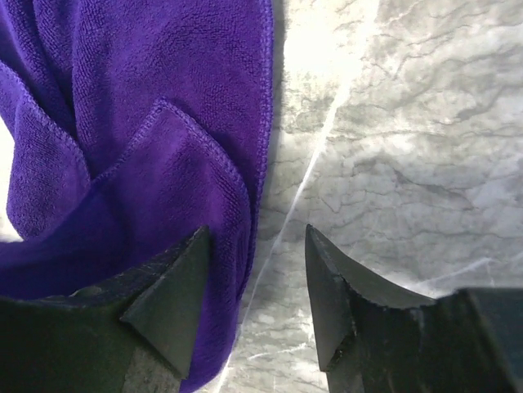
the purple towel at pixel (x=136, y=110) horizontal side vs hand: Left.
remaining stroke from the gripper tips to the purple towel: 5.7 centimetres.
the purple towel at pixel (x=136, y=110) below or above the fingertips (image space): Above.
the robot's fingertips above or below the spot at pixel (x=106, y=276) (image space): Above.
